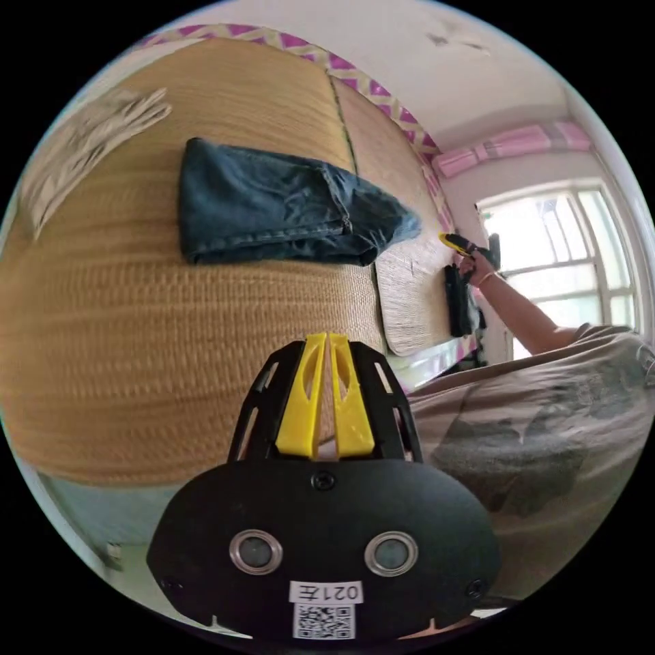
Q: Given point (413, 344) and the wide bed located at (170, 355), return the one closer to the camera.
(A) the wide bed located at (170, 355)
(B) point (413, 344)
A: A
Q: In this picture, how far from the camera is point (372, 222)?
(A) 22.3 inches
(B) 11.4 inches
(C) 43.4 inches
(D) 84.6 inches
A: A
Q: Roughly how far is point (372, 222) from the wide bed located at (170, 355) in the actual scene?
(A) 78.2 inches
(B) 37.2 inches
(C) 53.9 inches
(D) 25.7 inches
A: D
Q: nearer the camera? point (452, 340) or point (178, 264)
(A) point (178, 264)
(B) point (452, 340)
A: A
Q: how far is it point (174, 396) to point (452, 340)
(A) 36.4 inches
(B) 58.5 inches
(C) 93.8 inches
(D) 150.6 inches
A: B
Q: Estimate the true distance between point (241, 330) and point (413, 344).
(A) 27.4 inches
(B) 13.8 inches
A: A
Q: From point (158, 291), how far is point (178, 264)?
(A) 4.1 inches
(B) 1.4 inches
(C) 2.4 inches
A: C
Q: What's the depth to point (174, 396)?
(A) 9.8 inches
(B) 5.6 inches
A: A
